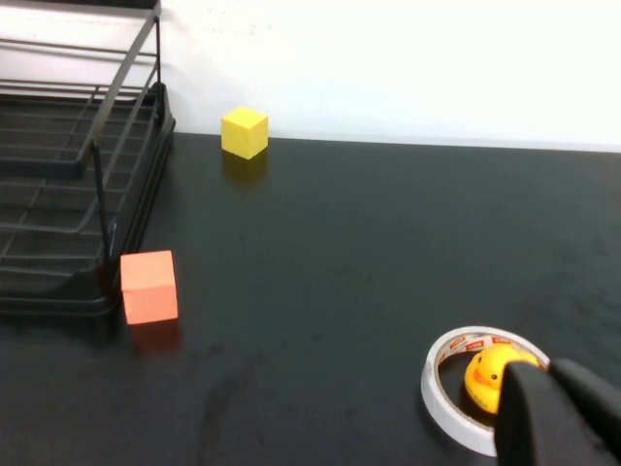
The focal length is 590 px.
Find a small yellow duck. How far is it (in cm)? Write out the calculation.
Location: (486, 368)
Edges: (472, 399), (515, 350)
Size in pixels = sqrt((515 - 472)**2 + (399 - 350)**2) = 65 px
Real size ~ 4.4 cm
Depth = focal length * real size / size in pixels = 590 * 4.4 / 65 = 39.9 cm
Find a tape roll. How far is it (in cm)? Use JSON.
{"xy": [475, 436], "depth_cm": 37.7}
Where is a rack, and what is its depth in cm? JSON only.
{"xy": [84, 146], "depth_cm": 36.5}
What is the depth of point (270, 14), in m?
0.605
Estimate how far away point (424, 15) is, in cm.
61.5
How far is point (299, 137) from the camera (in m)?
0.693
